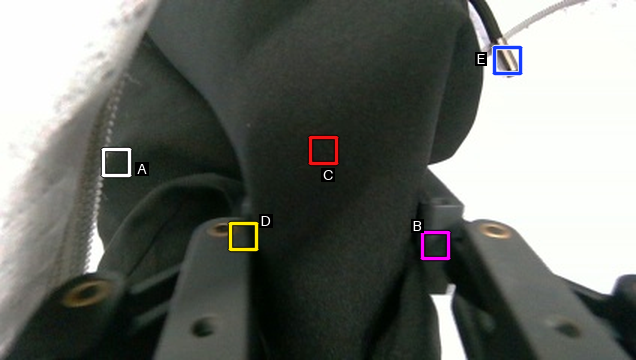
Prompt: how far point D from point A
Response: about 6.3 cm

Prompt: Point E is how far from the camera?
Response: about 15.0 cm

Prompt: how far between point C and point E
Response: about 12.8 cm

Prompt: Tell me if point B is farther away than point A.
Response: no

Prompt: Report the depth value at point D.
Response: about 7.3 cm

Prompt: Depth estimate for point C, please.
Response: about 7.0 cm

